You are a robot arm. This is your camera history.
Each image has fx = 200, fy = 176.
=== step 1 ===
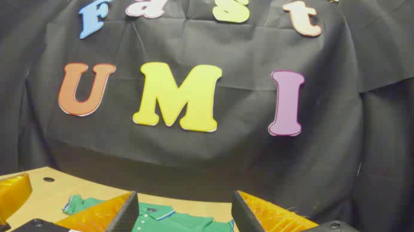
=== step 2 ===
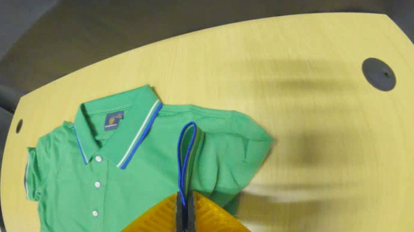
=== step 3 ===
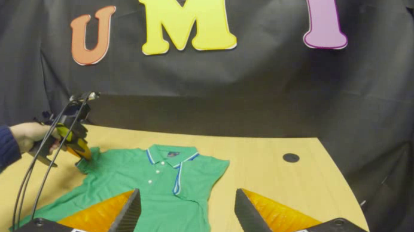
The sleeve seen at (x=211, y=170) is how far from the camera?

51.2 centimeters

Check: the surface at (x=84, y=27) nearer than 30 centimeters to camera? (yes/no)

No

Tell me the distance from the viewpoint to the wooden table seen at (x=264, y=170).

50.9 centimeters

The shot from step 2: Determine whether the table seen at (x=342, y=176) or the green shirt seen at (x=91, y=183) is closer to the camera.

The table

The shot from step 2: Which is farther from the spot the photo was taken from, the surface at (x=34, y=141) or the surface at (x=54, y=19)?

The surface at (x=34, y=141)

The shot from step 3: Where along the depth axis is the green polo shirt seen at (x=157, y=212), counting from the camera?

35.9 centimeters

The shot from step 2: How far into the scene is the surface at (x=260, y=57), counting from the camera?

24.1 centimeters

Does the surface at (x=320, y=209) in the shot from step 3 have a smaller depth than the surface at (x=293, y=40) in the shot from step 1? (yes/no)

Yes

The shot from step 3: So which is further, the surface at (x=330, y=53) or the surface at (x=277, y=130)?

The surface at (x=277, y=130)

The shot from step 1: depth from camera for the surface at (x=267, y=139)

76.7 centimeters

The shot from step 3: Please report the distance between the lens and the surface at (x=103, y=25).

66.2 centimeters

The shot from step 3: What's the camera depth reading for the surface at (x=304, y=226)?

8.4 centimeters

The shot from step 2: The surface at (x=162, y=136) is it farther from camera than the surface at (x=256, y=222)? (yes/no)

Yes

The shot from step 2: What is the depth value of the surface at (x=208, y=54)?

27.1 centimeters

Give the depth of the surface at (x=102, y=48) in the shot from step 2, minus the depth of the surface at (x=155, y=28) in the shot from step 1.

-52.1 centimeters

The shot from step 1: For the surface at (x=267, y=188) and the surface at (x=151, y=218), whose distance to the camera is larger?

The surface at (x=267, y=188)

